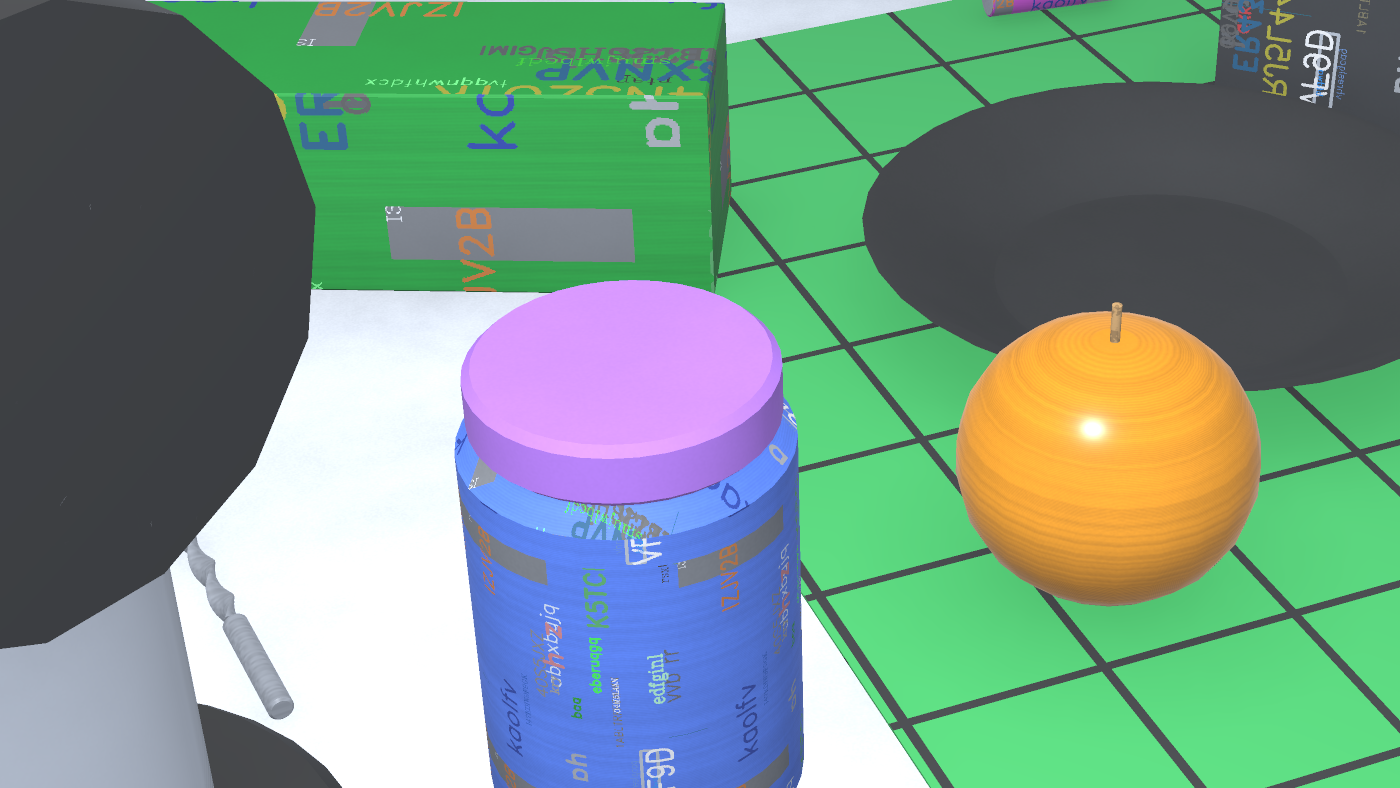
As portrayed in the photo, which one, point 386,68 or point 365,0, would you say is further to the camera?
point 365,0

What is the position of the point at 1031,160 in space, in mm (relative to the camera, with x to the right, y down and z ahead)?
(109, -76, 790)

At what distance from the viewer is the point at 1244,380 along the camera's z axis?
68.2cm

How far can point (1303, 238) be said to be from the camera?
759mm

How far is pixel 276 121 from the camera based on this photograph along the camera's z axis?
39.4 centimetres

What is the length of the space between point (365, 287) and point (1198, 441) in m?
0.294

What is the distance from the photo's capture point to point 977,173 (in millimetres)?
781

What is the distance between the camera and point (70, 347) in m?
0.377

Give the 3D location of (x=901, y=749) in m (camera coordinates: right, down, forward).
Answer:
(0.048, 0.085, 0.576)

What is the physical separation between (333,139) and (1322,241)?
0.309m

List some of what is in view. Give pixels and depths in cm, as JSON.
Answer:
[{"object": "jar", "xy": [633, 542], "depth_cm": 48.8}, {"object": "plate", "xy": [1155, 223], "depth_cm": 77.1}]

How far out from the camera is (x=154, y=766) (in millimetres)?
453

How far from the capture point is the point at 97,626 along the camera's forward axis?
0.427 metres

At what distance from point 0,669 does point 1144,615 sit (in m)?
0.306

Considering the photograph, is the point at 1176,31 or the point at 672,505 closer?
the point at 672,505

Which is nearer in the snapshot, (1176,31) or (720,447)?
(720,447)

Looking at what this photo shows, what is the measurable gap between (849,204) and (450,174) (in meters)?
0.140

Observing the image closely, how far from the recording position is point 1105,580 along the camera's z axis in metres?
0.587
